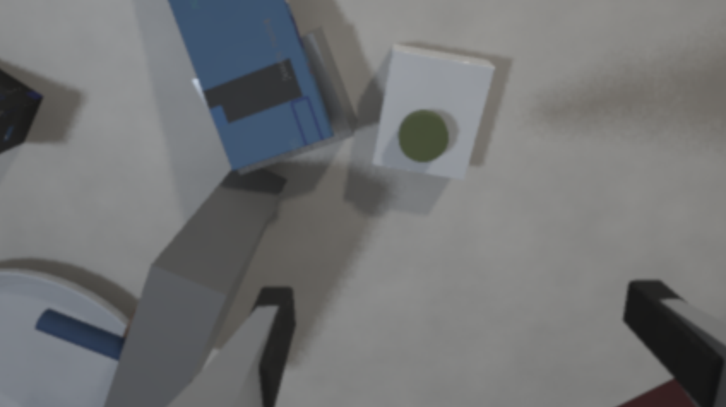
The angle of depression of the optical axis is 64°.
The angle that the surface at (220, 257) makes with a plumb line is 0°.
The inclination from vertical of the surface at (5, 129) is 0°.
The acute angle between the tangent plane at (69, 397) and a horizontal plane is 0°.
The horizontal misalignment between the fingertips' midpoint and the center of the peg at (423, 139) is 3 mm.
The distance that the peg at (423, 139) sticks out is 12 mm.
